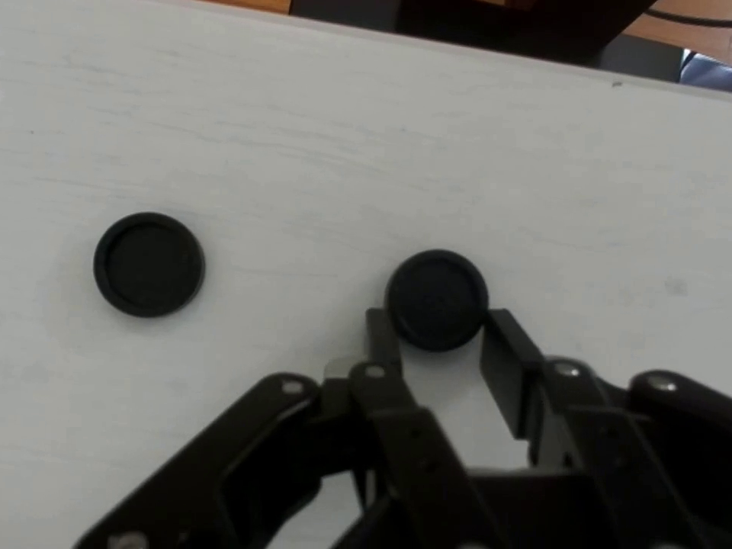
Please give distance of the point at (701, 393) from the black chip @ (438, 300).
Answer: That's roughly 7.0 cm.
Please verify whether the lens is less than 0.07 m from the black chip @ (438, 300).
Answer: no
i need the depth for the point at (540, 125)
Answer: Roughly 18.1 cm from the viewpoint.
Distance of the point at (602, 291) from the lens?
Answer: 17.9 cm from the camera.
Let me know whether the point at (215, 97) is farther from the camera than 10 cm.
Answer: yes
